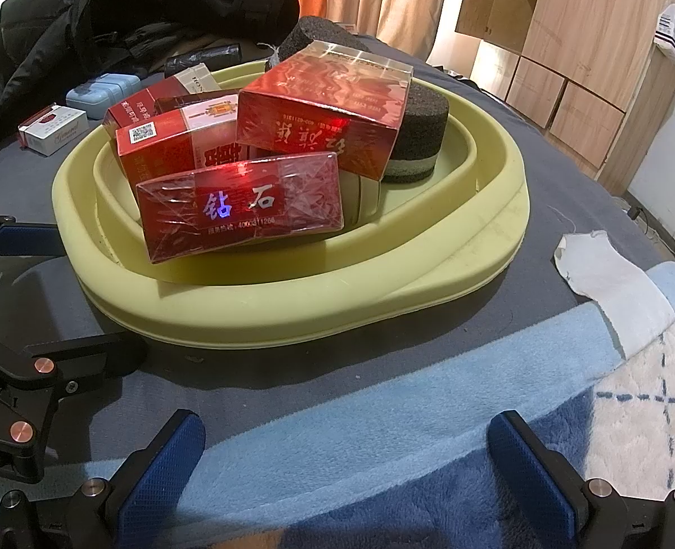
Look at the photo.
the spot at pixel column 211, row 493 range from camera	9 cm
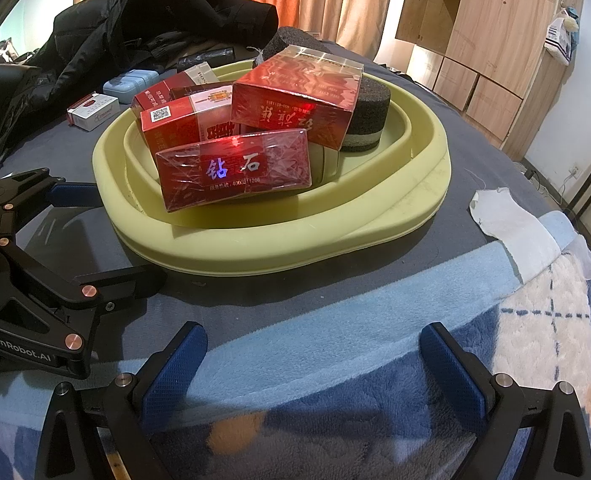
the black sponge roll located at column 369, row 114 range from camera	16 cm
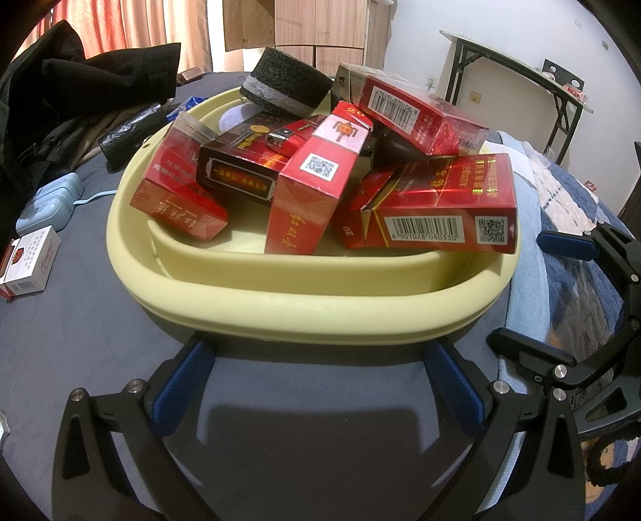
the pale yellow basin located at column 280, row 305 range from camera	7 cm
